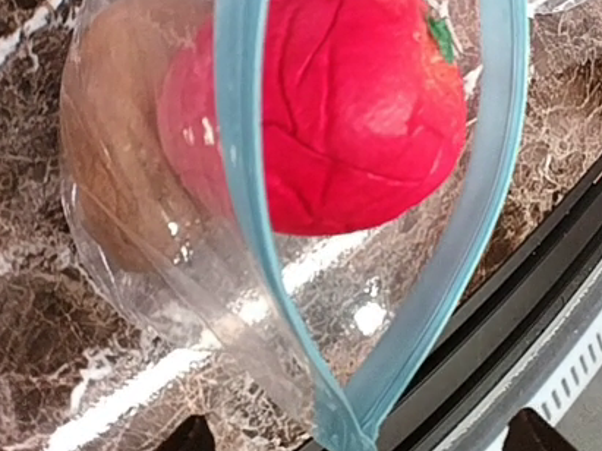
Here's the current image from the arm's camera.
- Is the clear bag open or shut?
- The bag is open.
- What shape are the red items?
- Rounded, roughly ball-like
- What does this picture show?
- A clear bag with a light blue zip edge lies on a brown marbled surface, with soft-looking red and brown rounded items in it or at its opening.
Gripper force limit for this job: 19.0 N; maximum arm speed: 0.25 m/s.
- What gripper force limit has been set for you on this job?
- The gripper force limit is 19.0 N.
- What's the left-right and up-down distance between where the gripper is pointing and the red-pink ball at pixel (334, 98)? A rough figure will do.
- Left by 1 centimeter and up by 6 centimeters
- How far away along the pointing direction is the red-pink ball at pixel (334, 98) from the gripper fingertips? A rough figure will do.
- 2 centimeters
